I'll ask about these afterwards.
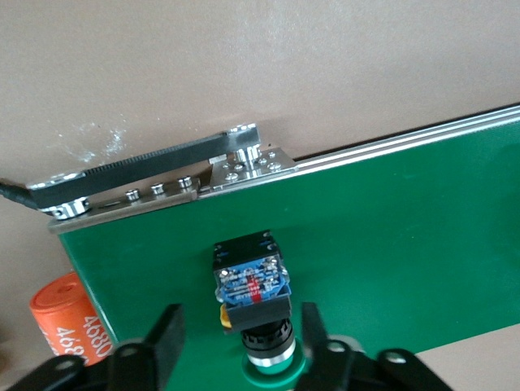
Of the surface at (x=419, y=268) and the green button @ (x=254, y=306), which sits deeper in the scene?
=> The surface at (x=419, y=268)
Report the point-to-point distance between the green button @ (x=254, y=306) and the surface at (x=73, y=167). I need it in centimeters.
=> 16.0 cm
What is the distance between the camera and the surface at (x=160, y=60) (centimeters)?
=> 20.3 cm
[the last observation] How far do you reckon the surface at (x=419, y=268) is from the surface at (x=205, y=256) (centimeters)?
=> 13.2 cm
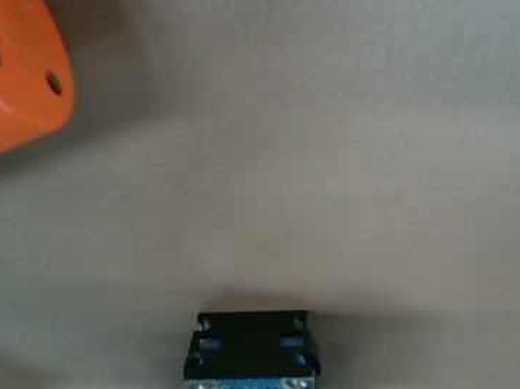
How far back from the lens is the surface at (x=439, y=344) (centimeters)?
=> 16.5 cm
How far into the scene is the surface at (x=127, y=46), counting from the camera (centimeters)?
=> 13.2 cm
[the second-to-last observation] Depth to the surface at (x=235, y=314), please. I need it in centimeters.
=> 15.6 cm
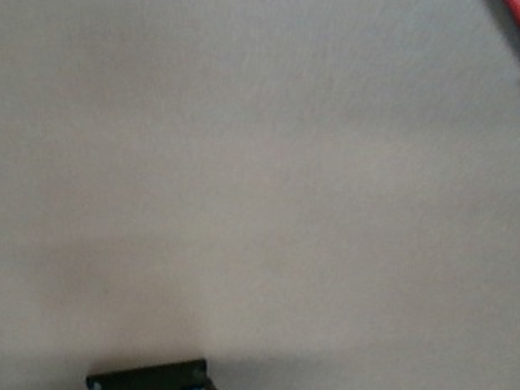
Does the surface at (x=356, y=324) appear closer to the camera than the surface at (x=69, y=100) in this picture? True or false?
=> False
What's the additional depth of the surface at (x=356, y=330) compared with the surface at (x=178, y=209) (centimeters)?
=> 2.3 cm
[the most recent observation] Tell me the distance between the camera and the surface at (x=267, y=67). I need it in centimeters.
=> 14.5 cm
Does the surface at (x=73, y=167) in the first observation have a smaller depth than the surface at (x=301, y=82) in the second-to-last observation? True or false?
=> False
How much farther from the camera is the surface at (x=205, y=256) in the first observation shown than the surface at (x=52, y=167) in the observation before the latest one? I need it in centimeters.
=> 3.3 cm
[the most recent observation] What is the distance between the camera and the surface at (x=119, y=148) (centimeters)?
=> 14.4 cm
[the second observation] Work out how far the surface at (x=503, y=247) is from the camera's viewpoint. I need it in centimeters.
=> 15.1 cm
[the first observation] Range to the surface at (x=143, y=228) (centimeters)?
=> 16.8 cm
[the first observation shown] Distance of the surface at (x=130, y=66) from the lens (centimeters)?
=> 20.2 cm
